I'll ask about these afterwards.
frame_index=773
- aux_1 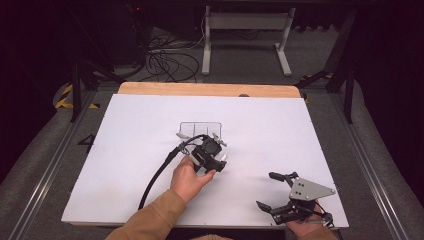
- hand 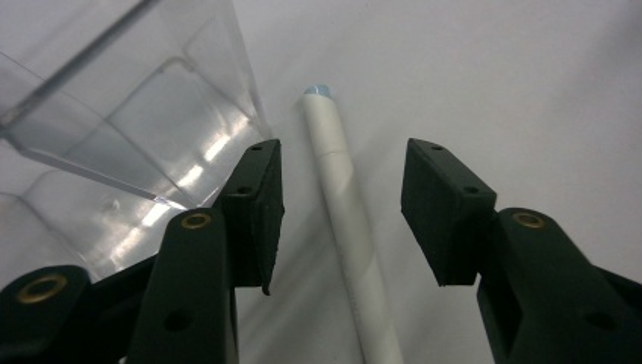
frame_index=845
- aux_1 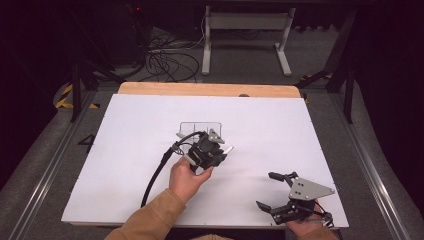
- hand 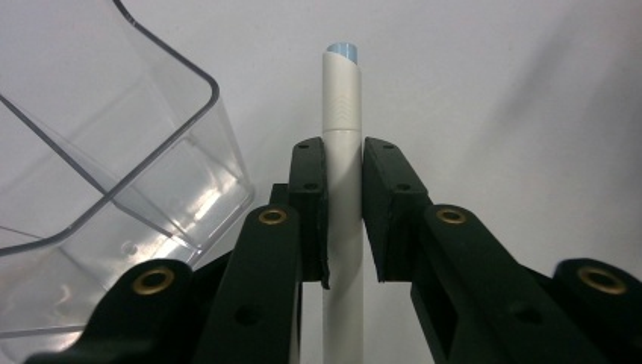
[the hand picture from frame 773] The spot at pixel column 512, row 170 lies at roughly 134 millimeters from the camera.
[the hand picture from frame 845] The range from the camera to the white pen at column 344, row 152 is 91 millimeters.
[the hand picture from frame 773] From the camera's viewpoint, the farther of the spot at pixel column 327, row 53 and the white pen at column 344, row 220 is the spot at pixel column 327, row 53.
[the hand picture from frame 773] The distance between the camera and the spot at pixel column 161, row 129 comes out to 134 millimeters.
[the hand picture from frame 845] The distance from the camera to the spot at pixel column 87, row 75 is 204 millimeters.
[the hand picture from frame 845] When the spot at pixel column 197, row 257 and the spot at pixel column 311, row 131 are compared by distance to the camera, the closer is the spot at pixel column 197, row 257.
